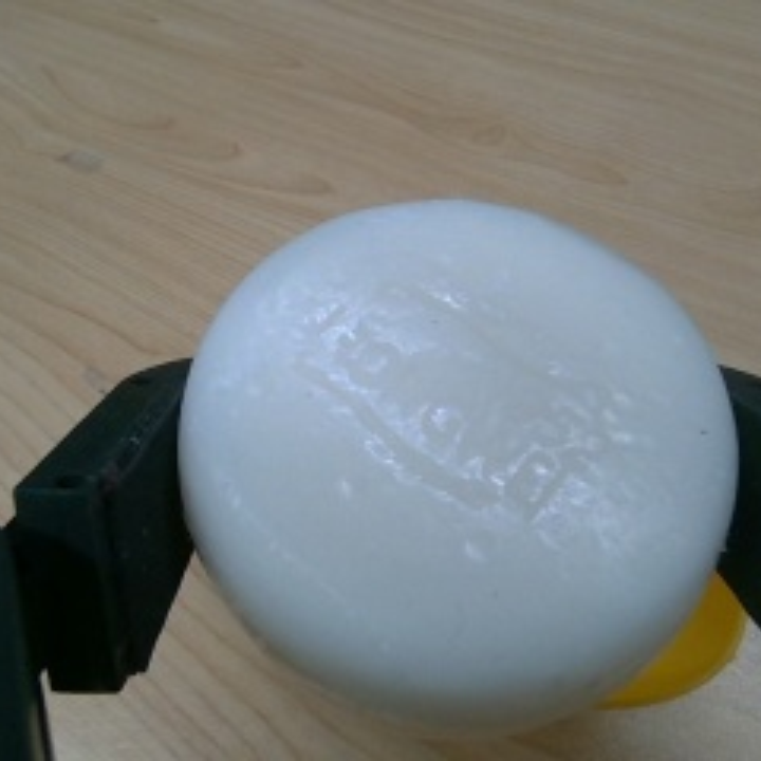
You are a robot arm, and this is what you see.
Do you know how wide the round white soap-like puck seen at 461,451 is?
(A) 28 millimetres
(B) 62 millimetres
B
